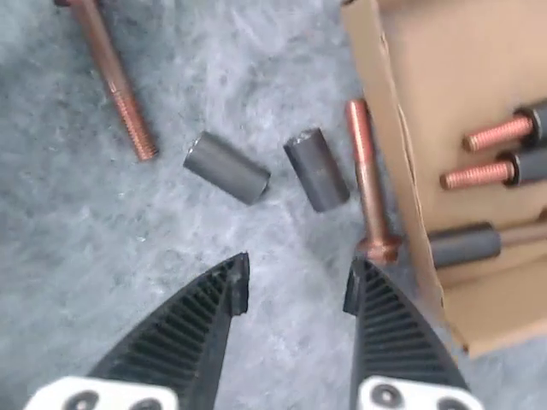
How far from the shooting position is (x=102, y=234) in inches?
6.85

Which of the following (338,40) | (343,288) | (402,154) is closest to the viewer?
(402,154)

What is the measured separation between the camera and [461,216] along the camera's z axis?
19.0 cm

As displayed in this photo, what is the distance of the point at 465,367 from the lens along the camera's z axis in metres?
0.205

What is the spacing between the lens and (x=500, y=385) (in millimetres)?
209

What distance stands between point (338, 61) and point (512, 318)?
0.136 m

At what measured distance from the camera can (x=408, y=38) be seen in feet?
0.567

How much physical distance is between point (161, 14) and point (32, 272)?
0.417ft

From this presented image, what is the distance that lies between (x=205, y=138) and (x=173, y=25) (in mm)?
50

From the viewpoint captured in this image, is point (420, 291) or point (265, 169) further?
point (420, 291)

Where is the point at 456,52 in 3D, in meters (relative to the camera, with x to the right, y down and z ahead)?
(0.079, -0.070, 0.176)

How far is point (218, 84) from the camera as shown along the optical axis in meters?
0.168

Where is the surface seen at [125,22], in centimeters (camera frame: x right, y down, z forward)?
(-6.5, -7.6, 16.1)

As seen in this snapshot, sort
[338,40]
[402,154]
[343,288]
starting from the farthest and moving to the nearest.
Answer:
[343,288], [338,40], [402,154]

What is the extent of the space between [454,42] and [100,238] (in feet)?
0.600

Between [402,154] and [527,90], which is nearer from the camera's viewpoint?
[402,154]

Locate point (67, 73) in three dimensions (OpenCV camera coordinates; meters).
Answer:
(-0.090, -0.055, 0.161)

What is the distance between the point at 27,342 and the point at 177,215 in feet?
0.302

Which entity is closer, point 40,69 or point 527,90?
point 40,69

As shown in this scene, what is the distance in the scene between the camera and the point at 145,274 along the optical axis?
0.179 meters

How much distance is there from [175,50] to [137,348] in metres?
0.126

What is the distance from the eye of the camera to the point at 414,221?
0.539ft

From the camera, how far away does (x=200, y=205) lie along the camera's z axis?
0.176m
